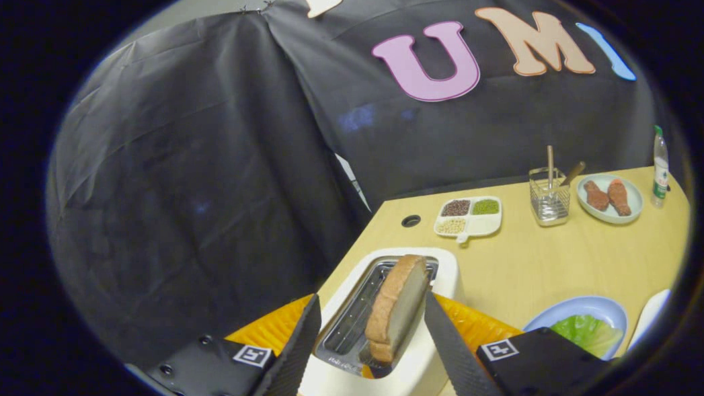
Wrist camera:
### Work out how far point (406, 93) is from the camera's viewpoint.
66 cm

### Give me the difference in range between point (300, 156) and point (505, 80), the first being farther.
30 cm

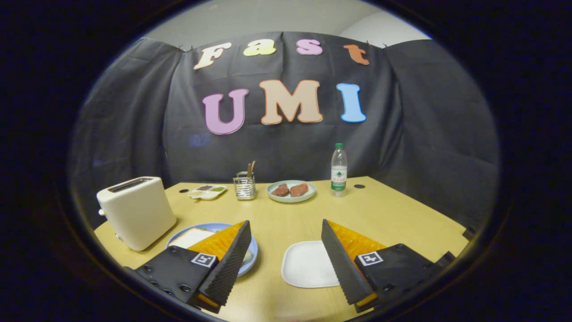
### Work out how far point (299, 82) is from the camera's viewpoint.
78 cm

### Give me the difference in range between the small sauce dish at (207, 191) and the blue plate at (214, 228), the first being farther.
31 cm

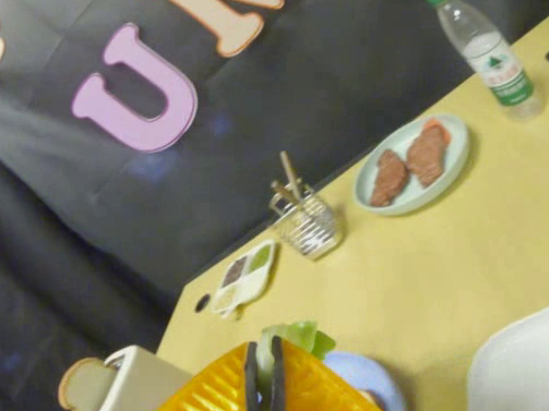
### Work out how far the white toaster at (129, 396) is from the camera's viewpoint.
33 cm

### Give me the difference in range between the small divided dish at (245, 278) and point (496, 391), the first being farther.
49 cm

